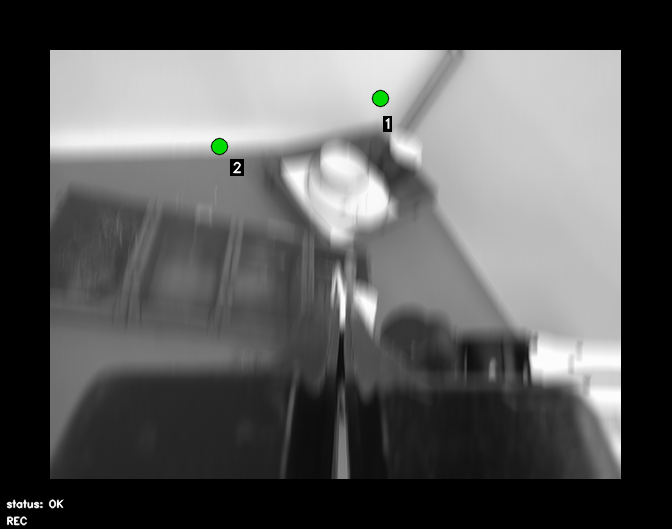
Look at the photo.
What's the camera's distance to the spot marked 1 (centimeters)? Approximately 87.7 centimetres
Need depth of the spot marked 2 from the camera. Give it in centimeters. Approximately 74.5 centimetres
